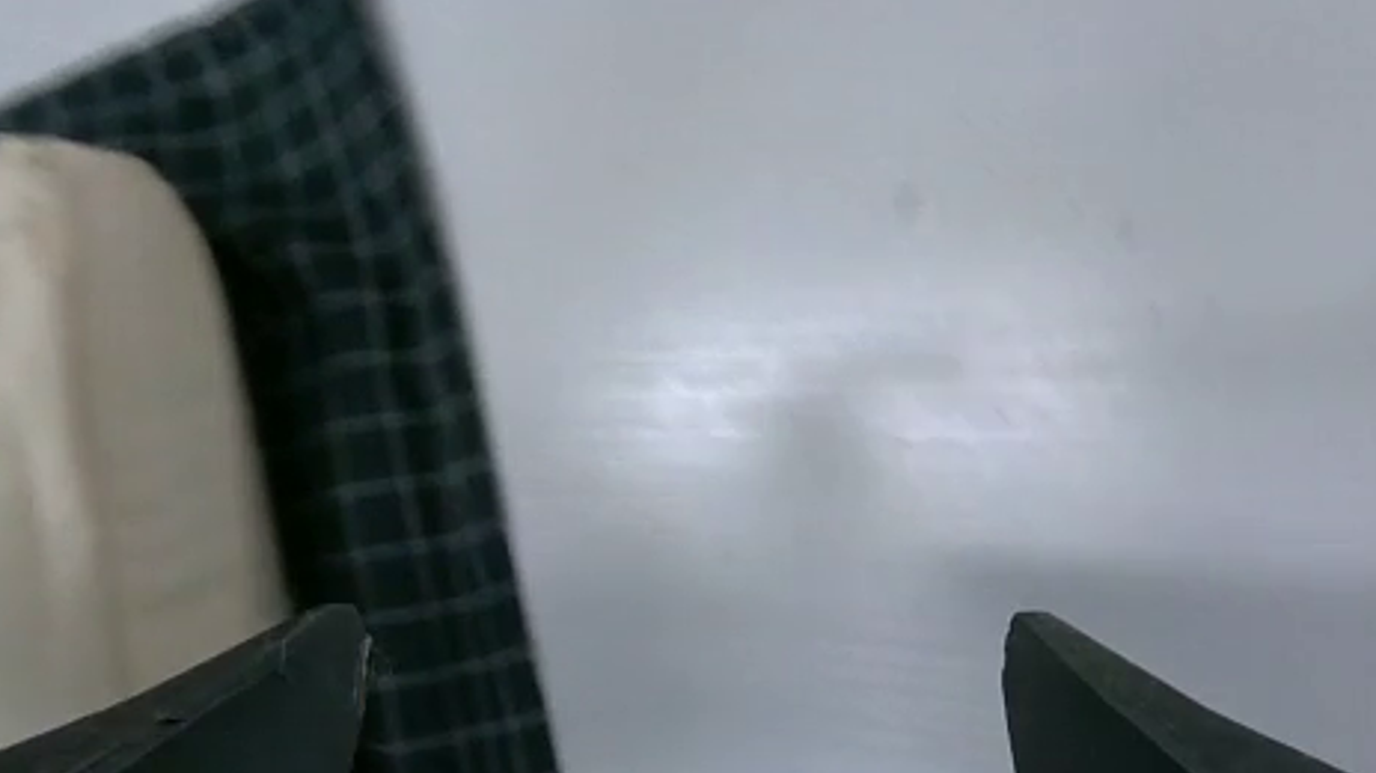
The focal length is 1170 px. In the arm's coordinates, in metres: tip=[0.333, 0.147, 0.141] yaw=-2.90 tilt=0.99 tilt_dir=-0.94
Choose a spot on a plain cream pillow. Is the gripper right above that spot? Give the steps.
Plain cream pillow: at (7, 450)
Going straight down, the gripper lands at: (974, 585)
Gap right in the picture ~ -0.196 m
Gap up in the picture ~ 0.029 m
Picture right, in the arm's axes = (cos(yaw), sin(yaw)) = (cos(-2.90), sin(-2.90)) = (-0.971, -0.239)
Picture up, in the arm's axes = (-sin(yaw), cos(yaw)) = (0.239, -0.971)
Move = gap right * picture right + gap up * picture up = -0.196 * (-0.971, -0.239) + 0.029 * (0.239, -0.971) = (0.197, 0.019) m
Goal = tip + move = (0.333, 0.147) + (0.197, 0.019) = (0.530, 0.166) m
Distance to move = sqrt(0.197**2 + 0.019**2) = 0.198 m
Lined up (within 0.02 m)? 0.198 >= 0.02, so no
